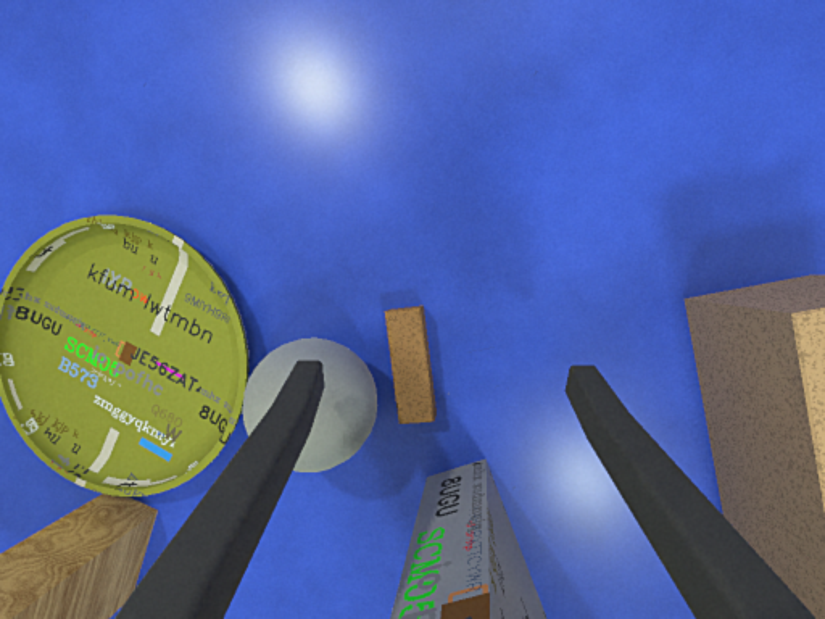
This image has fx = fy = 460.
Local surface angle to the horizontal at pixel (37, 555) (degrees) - 90°
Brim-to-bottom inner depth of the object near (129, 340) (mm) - 10 mm
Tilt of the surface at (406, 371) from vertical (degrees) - 90°
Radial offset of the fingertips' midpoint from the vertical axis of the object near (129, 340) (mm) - 169 mm
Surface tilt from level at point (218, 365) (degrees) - 0°
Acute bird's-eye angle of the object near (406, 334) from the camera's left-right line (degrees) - 83°
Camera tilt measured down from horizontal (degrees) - 80°
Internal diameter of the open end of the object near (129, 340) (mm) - 134 mm
